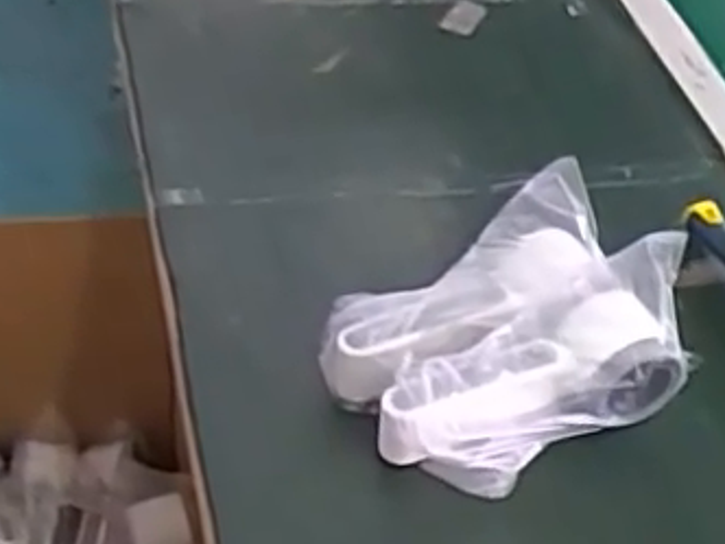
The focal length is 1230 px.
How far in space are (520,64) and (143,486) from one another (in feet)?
1.557

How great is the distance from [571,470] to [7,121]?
64.95 inches

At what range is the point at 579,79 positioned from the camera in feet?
3.023

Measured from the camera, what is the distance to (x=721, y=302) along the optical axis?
0.764m

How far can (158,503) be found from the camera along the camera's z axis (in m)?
1.050

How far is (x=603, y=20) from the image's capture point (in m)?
0.995

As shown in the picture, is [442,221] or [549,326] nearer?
[549,326]

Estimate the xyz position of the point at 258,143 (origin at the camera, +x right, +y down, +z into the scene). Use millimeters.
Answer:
(-69, -86, 835)

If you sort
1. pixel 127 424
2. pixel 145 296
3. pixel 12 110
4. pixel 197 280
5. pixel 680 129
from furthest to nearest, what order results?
1. pixel 12 110
2. pixel 127 424
3. pixel 145 296
4. pixel 680 129
5. pixel 197 280

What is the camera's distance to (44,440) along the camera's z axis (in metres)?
1.123

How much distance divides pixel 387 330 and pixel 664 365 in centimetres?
14.9

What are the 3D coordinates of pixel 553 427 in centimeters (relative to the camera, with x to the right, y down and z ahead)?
(9.9, 8.1, 63.6)

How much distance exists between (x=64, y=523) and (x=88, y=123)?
1099 millimetres

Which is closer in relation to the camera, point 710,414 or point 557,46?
point 710,414

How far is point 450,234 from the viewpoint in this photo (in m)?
0.764

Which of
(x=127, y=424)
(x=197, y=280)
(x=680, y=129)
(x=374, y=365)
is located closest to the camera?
(x=374, y=365)

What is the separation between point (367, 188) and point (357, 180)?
10 mm

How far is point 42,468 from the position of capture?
108.7cm

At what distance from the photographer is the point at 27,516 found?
1.001 m

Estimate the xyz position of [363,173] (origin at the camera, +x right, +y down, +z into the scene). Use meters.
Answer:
(0.001, -0.065, 0.824)

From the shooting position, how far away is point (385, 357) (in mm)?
641

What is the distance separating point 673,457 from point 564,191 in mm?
160

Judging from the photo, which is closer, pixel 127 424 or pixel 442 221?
pixel 442 221
